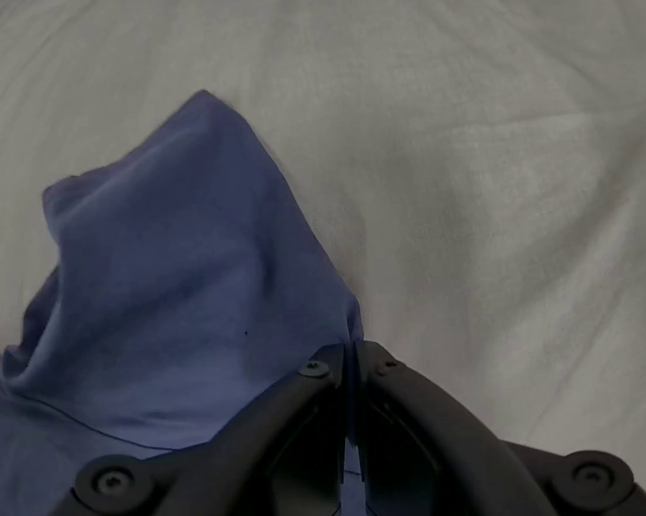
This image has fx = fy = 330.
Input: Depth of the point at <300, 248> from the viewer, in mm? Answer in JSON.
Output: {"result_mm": 147}
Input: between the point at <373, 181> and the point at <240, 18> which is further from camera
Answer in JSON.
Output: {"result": "point at <240, 18>"}
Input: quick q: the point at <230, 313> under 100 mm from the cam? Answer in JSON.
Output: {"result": false}
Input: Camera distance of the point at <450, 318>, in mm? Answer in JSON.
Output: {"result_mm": 134}
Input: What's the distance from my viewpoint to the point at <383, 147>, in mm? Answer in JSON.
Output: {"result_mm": 156}
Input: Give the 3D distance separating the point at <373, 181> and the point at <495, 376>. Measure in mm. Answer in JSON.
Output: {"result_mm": 105}
